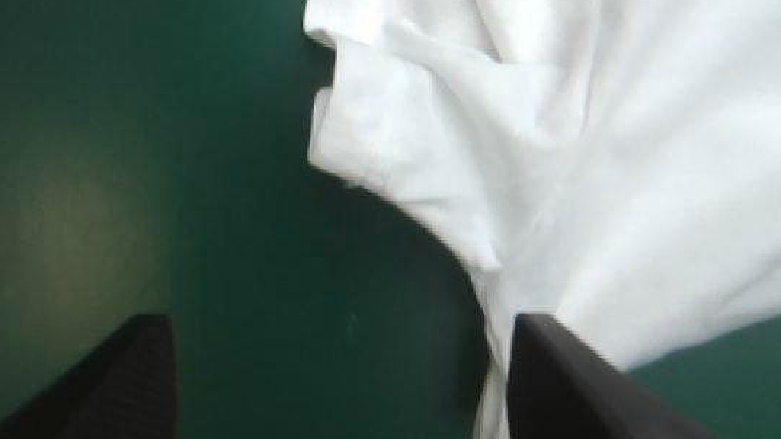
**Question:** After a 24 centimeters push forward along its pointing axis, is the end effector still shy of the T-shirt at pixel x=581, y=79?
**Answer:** no

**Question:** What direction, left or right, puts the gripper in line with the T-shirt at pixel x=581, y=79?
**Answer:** right

